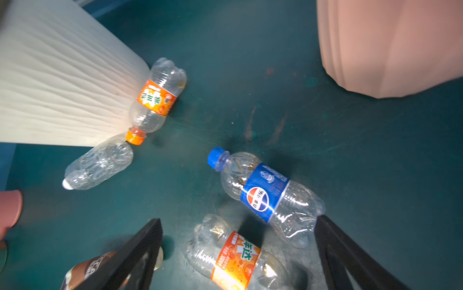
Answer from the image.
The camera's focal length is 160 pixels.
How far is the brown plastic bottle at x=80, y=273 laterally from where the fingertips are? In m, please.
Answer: left: 0.242
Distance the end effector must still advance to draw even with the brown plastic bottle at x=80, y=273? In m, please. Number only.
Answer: 0.079
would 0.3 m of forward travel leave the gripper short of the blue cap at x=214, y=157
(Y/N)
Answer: N
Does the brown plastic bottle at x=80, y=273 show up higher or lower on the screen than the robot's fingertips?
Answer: lower
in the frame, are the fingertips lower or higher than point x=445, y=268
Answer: higher
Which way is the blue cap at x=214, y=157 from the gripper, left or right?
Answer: left
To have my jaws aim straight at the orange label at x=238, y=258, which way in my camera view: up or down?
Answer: down
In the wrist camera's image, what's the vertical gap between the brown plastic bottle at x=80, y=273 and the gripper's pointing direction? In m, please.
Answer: down: 0.220
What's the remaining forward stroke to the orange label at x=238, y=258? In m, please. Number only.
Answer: 0.044
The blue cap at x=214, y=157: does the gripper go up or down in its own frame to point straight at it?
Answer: down
